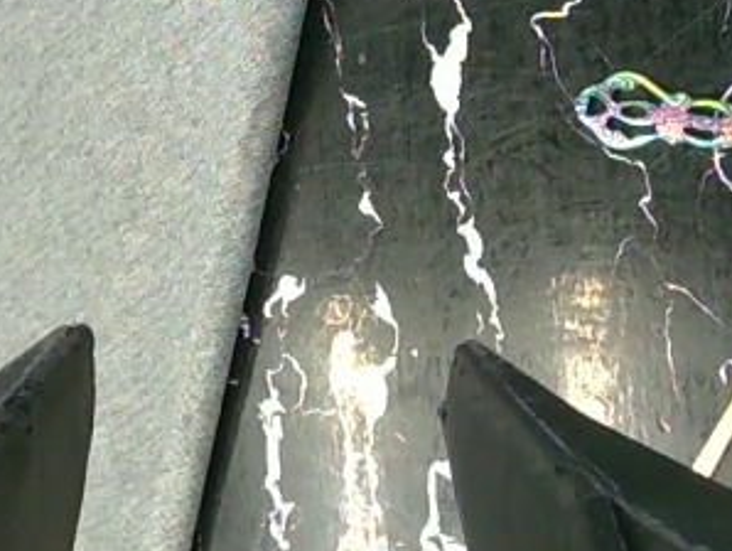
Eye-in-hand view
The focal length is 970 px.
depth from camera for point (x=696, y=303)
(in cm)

roughly 26.6 centimetres

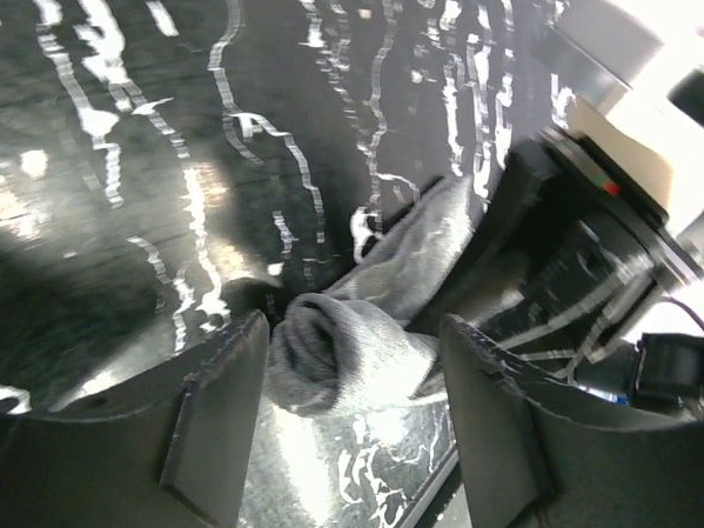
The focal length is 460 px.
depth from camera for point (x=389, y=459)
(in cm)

roughly 27.4 centimetres

